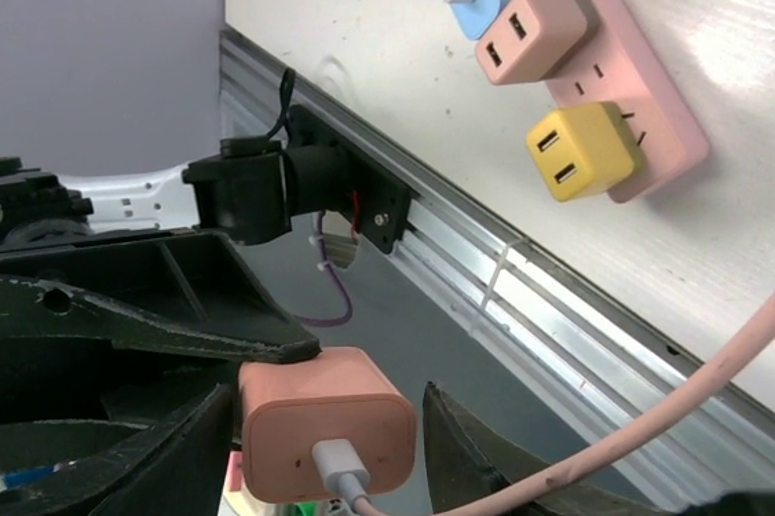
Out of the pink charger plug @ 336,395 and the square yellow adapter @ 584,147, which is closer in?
pink charger plug
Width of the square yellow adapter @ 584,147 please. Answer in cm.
5.0
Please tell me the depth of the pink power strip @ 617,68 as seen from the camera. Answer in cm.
26.3
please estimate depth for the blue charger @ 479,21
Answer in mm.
273
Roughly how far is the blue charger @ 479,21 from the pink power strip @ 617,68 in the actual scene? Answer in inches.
2.8
